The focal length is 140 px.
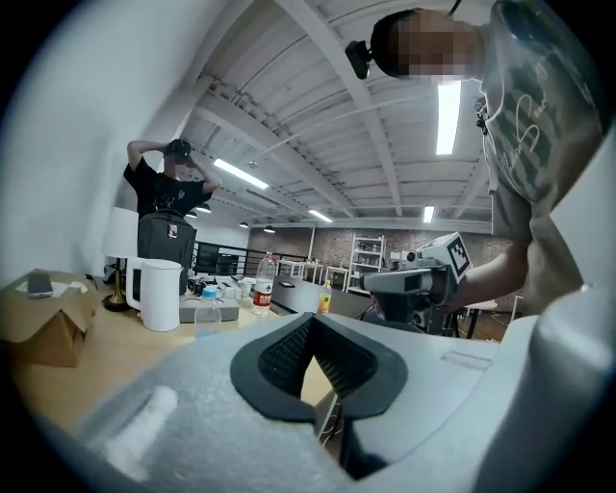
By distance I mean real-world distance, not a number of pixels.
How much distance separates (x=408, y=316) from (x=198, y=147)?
4164mm

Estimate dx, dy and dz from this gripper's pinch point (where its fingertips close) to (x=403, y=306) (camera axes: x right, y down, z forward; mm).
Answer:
(153, 58, 100)

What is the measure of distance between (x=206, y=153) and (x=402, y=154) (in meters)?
4.162

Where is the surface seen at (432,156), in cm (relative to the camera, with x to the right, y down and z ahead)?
(209.2, -144.5, 180.7)

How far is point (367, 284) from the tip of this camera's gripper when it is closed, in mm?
103

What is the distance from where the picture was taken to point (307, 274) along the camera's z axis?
5.420 m

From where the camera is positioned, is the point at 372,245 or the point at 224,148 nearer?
the point at 224,148

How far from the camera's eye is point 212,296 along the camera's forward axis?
279 millimetres

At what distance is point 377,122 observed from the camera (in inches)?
52.73

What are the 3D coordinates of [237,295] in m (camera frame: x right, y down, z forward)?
(-0.434, 0.324, 0.788)

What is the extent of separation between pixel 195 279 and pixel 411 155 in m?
3.210

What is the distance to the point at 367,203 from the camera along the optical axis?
425.7cm

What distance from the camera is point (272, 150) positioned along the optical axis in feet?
7.038

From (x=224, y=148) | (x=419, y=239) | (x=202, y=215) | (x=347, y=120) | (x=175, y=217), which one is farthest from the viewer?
(x=202, y=215)

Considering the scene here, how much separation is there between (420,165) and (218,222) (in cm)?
638.5

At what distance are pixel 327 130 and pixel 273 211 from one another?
4.056 metres

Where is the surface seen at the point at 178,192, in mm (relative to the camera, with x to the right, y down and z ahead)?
(-866, -326, 738)

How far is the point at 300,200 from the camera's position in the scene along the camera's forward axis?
5.036 metres

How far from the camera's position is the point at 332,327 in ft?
0.286

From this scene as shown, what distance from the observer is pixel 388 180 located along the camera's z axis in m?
2.470

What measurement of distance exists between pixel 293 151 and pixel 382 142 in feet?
5.232

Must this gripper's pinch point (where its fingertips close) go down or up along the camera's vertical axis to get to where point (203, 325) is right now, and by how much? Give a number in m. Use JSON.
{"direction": "down", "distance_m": 0.137}

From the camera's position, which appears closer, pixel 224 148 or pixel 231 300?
pixel 231 300

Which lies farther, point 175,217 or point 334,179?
point 334,179

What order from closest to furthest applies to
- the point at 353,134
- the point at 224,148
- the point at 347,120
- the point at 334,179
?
the point at 347,120 < the point at 353,134 < the point at 224,148 < the point at 334,179

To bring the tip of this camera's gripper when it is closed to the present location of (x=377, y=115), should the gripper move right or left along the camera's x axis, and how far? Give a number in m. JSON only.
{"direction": "right", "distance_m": 0.779}

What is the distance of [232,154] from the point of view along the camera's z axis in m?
2.760
